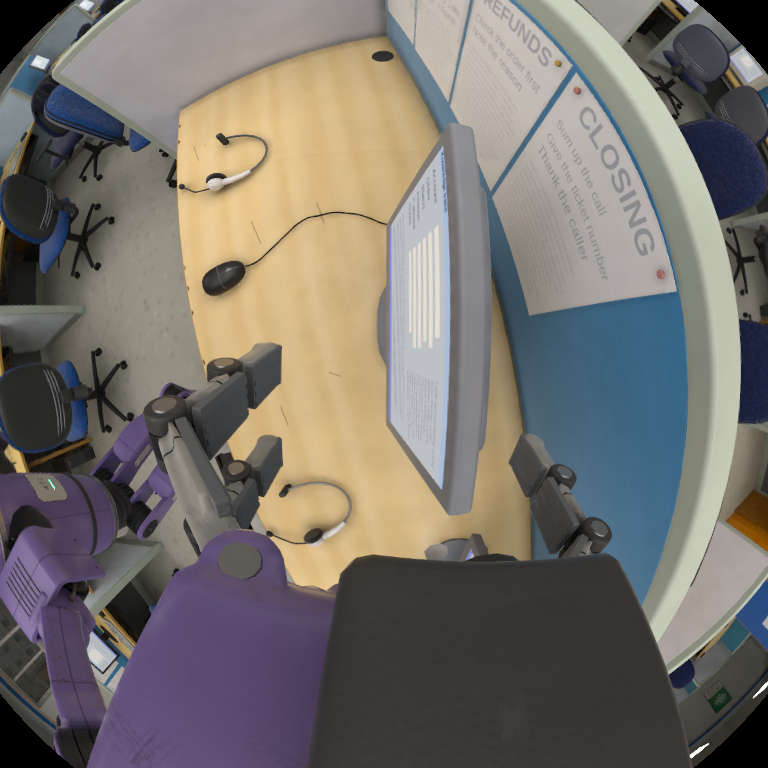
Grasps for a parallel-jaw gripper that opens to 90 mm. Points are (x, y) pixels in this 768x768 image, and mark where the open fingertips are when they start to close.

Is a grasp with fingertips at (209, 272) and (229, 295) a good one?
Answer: Yes

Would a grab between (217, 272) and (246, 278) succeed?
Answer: No

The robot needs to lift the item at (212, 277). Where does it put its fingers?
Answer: [[223, 260], [234, 293]]

